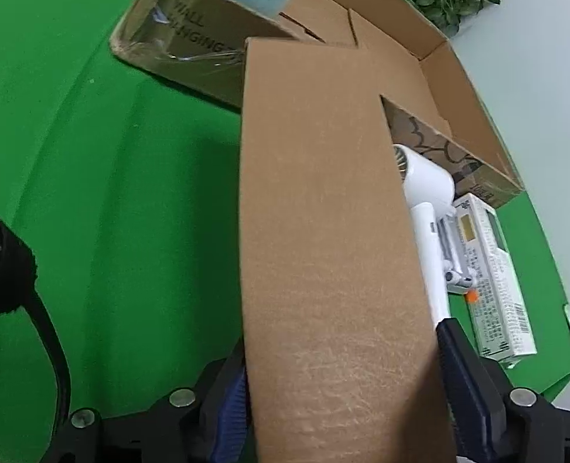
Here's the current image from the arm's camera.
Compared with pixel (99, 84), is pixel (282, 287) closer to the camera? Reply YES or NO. YES.
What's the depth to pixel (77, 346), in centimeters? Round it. Depth: 14 centimetres.
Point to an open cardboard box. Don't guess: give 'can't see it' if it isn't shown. (429, 61)
